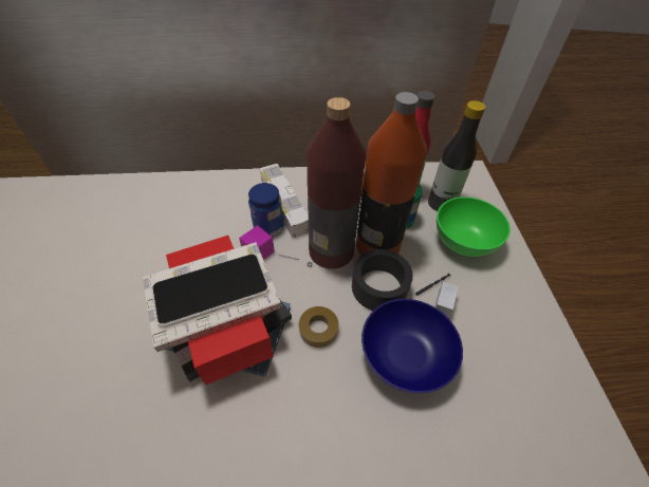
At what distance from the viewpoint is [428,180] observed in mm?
879

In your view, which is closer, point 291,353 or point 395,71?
point 291,353

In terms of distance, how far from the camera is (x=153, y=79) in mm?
935

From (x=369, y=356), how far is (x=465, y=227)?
14.18 inches

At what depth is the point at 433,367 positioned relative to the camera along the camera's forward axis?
0.591m

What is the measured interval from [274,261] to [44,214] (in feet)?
1.640

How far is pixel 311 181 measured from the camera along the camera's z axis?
575mm

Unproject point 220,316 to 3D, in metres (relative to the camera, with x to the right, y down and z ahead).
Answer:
(-0.143, 0.101, 0.524)

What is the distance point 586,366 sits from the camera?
23.77 inches

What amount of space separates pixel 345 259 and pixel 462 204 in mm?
270

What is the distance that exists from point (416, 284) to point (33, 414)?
2.064 ft

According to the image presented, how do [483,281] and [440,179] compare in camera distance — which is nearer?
[483,281]

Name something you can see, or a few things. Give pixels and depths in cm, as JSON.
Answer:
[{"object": "cube", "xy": [260, 239], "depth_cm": 70.1}, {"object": "phone", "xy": [208, 289], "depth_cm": 54.2}, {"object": "bowl", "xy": [471, 226], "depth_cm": 77.8}]

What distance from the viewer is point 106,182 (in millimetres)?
858

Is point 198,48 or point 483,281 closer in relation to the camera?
point 483,281

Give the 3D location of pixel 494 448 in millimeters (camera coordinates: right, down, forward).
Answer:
(234, 283, 526)

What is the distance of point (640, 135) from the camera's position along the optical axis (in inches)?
84.47

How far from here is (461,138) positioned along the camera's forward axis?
0.690 metres
